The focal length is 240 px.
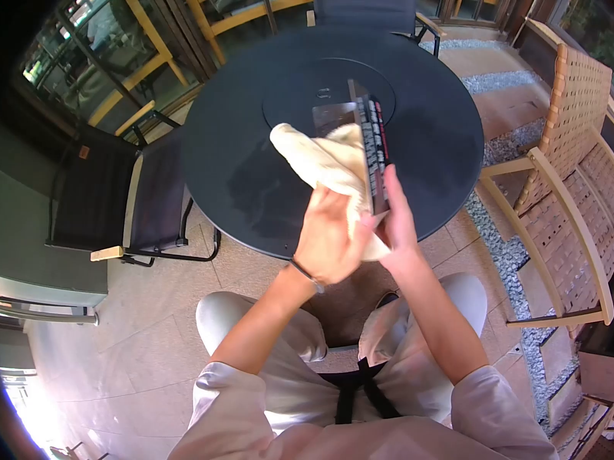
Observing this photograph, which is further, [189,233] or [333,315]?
[189,233]

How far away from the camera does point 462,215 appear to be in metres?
0.823

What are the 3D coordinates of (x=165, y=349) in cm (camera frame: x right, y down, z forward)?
(-70.1, 56.0, 87.8)

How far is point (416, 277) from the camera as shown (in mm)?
277

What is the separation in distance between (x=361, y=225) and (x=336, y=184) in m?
0.051

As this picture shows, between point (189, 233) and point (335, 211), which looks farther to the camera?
point (189, 233)

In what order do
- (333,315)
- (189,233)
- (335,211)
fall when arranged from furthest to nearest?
(189,233) > (333,315) > (335,211)

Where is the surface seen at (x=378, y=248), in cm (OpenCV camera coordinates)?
(8.2, 2.1, 26.2)

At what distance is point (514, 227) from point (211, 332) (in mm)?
838

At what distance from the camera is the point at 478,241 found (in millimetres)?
783

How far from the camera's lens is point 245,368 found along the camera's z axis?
0.290 metres

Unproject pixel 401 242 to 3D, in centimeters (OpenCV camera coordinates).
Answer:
(11.4, 1.5, 26.8)

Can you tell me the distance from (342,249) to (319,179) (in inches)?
3.28

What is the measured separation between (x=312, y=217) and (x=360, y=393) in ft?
1.327

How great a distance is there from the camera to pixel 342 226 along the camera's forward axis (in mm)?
255

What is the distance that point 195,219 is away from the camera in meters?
0.991

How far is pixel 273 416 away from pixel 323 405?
0.335 feet

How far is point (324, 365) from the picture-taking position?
2.548 feet

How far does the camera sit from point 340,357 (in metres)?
0.772

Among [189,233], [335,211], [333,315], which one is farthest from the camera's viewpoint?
[189,233]

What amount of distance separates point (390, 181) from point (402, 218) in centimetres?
4.7

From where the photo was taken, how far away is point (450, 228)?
0.818 meters
